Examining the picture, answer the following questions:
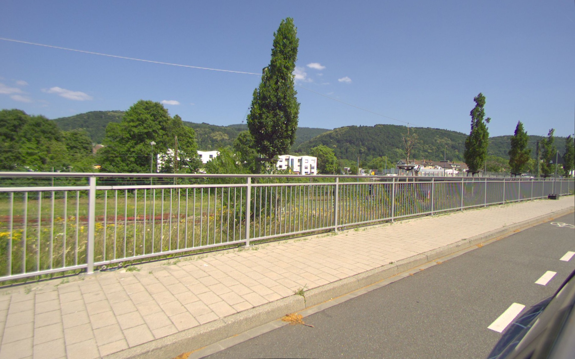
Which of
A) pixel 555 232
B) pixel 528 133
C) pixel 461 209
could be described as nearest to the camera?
pixel 555 232

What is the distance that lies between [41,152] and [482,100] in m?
90.2

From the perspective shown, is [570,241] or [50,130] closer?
[570,241]

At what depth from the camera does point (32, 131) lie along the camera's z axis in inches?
2699

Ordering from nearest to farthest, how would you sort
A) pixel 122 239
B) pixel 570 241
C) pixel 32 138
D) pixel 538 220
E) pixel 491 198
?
pixel 570 241 → pixel 538 220 → pixel 491 198 → pixel 122 239 → pixel 32 138

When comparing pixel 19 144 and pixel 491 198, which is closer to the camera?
pixel 491 198

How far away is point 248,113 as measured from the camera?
7965 mm

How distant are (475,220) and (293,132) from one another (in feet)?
20.1

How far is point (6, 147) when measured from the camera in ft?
210

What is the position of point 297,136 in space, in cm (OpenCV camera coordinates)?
(38, -106, 833)

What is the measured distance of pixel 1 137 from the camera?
256ft

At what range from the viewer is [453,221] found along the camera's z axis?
874 centimetres

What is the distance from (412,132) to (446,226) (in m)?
5.44

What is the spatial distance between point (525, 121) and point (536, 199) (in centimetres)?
684

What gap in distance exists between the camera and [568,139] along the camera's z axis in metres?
29.3

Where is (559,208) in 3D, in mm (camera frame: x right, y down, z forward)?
(12432, 1383, 13383)

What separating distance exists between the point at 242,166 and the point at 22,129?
3373 inches

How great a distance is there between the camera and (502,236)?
760 centimetres

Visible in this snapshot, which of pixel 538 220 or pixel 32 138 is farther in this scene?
pixel 32 138

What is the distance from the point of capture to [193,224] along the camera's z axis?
7507 millimetres

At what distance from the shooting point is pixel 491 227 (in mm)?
8016

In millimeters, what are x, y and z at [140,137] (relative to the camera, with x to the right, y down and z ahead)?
(-36866, -9595, 76365)

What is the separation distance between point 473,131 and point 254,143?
14.3m
